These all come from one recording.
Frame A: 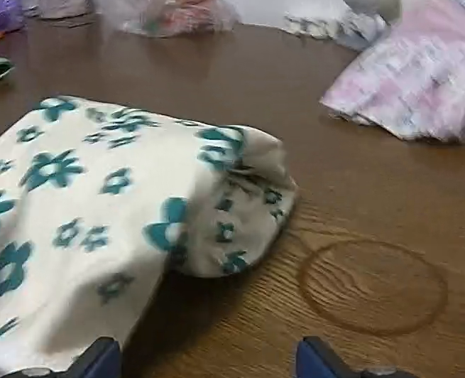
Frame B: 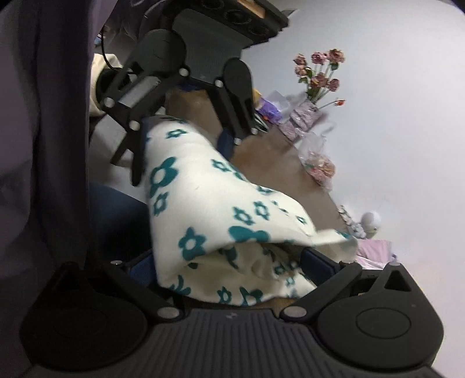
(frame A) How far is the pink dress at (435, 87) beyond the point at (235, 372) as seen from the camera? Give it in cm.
Around 22.4 centimeters deeper.
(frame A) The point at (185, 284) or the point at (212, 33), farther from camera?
I think the point at (212, 33).
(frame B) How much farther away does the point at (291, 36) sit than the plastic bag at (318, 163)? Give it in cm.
About 78.8 centimeters further away.
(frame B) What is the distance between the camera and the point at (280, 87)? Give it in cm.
Approximately 146.0 centimeters.
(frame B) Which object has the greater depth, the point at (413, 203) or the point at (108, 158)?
The farther one is the point at (108, 158).
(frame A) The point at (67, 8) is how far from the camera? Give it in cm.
103.6 centimeters, roughly.
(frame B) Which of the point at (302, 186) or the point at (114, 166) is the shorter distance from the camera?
I'd say the point at (302, 186).
